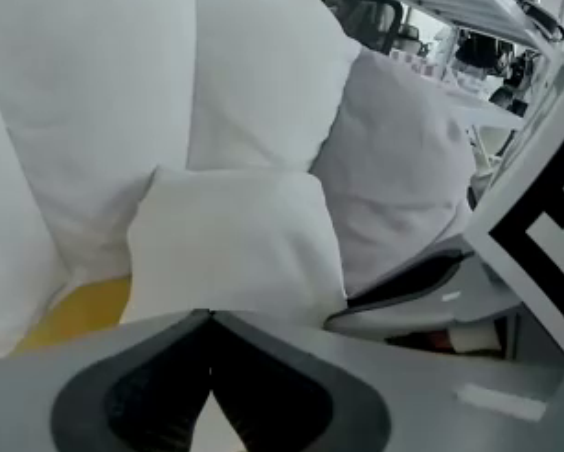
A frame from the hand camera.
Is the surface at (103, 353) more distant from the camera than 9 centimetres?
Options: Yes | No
No
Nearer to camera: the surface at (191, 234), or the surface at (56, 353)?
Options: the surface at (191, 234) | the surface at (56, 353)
the surface at (56, 353)
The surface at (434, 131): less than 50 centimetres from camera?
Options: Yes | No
Yes
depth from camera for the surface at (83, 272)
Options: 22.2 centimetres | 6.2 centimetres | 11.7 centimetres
22.2 centimetres
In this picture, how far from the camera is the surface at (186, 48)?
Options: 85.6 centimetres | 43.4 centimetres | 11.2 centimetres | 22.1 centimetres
22.1 centimetres
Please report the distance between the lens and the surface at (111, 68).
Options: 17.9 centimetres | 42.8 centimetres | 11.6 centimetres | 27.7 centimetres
17.9 centimetres
